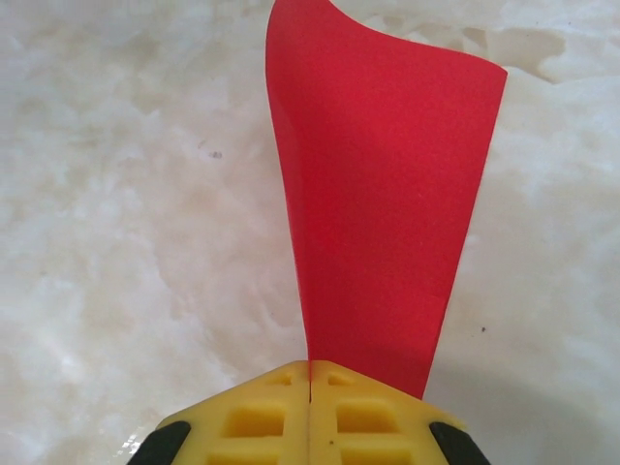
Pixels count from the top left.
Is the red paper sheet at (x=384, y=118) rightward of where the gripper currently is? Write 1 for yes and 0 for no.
1
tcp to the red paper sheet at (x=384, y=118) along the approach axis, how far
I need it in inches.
It's 3.2 in.
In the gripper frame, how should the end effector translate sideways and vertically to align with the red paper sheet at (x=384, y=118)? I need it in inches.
The gripper should go 1.1 in right and 2.0 in up.
